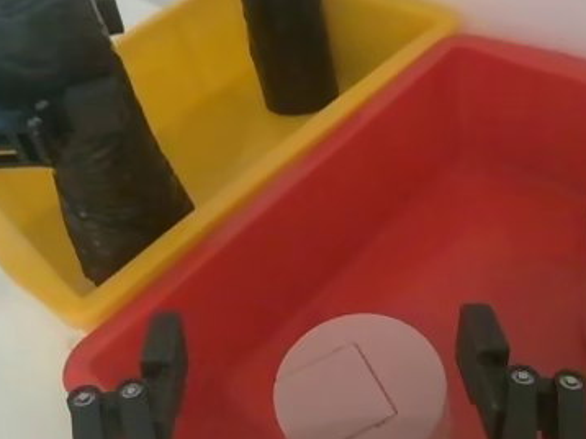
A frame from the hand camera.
Input: Tell me if pixel <431, 31> is nearer to the camera than 20 centimeters.
Output: no
Input: Pixel <572, 269> is how far from the camera?
Output: 28.5 centimeters
Input: Which has the larger depth value, pixel <320, 220> or the pale round jar?
Output: pixel <320, 220>
